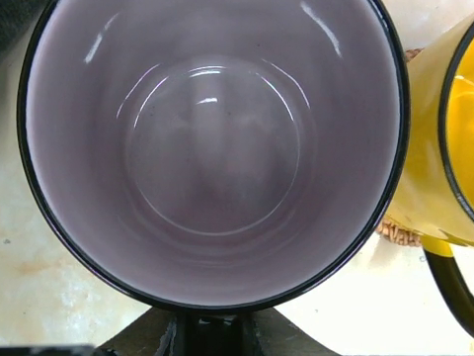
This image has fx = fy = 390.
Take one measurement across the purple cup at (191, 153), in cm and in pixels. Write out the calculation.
Physical size ~ 8.6 cm
Edges: (22, 153), (404, 153)
Size in the image = 404 - 22 = 382 px
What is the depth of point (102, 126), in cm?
11.6
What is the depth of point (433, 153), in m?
0.12
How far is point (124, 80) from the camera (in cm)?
11.8
